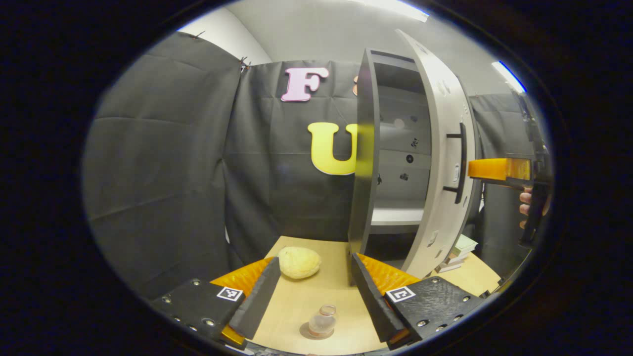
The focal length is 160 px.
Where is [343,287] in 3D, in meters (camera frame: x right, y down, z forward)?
(0.114, 0.504, 0.504)

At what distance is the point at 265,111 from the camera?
917mm

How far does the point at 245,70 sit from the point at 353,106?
0.890 meters

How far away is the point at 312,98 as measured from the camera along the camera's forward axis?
2.988 ft

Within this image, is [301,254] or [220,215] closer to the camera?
[301,254]

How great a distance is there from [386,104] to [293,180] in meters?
0.735

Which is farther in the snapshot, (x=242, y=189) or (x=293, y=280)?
(x=242, y=189)

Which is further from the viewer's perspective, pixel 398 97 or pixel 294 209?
pixel 294 209

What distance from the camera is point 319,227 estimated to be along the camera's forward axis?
0.983 m

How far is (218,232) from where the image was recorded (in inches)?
32.41

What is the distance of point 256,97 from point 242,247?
1.257 metres

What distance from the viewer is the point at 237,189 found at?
95.8 cm

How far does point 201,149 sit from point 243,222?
2.054 feet

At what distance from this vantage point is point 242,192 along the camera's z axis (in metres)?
0.961

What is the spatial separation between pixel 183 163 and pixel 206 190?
23.2cm

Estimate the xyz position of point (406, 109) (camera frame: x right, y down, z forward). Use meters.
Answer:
(0.498, -0.443, 0.688)

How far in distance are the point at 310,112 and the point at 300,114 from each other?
62 mm

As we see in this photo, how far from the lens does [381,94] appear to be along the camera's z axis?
69.2 centimetres

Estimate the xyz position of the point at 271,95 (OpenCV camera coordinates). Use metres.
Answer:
(-0.300, -0.653, 0.903)

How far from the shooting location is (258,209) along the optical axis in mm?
979

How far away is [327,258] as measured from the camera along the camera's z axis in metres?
0.725
